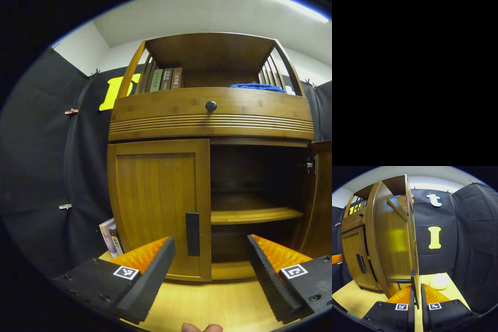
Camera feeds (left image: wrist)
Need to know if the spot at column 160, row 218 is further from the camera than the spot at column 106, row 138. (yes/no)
No.
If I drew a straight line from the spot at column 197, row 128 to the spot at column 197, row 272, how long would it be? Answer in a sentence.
The estimated distance from the spot at column 197, row 272 to the spot at column 197, row 128 is 49.2cm.
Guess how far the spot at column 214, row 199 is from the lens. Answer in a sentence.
The distance from the camera to the spot at column 214, row 199 is 52.0cm.
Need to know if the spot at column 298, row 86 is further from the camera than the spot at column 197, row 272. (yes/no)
No.
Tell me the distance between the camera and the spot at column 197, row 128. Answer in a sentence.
The estimated depth of the spot at column 197, row 128 from the camera is 32.6cm.
